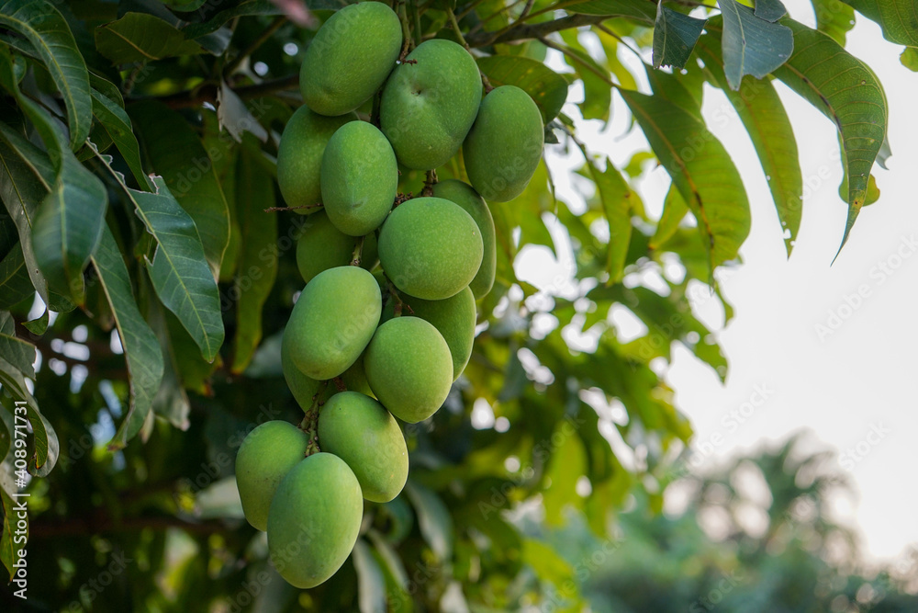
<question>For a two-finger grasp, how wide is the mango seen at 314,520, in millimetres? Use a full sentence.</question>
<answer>The true width of the mango seen at 314,520 is 63mm.</answer>
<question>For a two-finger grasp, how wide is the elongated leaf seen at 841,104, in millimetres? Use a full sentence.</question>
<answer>The true width of the elongated leaf seen at 841,104 is 54mm.</answer>
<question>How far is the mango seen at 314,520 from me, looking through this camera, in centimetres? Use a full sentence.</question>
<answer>The estimated depth of the mango seen at 314,520 from the camera is 73.9cm.</answer>
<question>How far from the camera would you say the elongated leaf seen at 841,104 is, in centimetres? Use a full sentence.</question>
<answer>The camera is separated from the elongated leaf seen at 841,104 by 92.7cm.</answer>
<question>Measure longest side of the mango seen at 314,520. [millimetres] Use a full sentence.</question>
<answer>End to end, the mango seen at 314,520 spans about 95mm.</answer>
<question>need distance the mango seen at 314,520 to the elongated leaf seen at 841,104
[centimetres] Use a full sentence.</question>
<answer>In the real scene, the mango seen at 314,520 and the elongated leaf seen at 841,104 are separated by 56.8cm, point to point.</answer>
